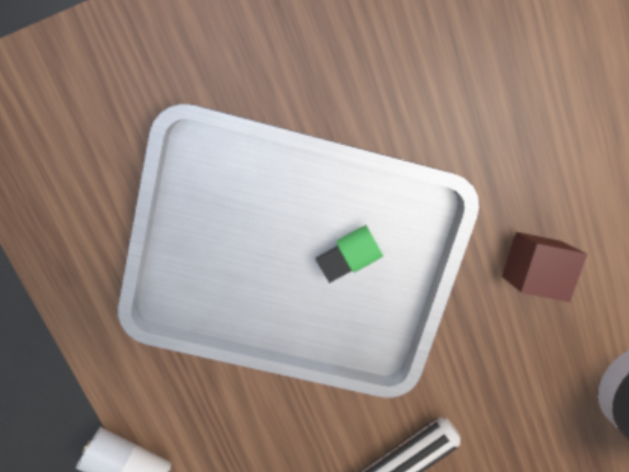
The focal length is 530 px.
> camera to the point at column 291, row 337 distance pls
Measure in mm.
About 315 millimeters.
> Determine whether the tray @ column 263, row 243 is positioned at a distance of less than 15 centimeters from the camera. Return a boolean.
False
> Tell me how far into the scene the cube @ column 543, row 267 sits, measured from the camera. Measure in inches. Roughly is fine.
About 11 inches.
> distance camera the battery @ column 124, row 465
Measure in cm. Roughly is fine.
About 31 centimeters.
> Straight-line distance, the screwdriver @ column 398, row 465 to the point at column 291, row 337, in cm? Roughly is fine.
About 10 centimeters.
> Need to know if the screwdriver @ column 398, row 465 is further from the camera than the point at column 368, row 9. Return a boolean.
True
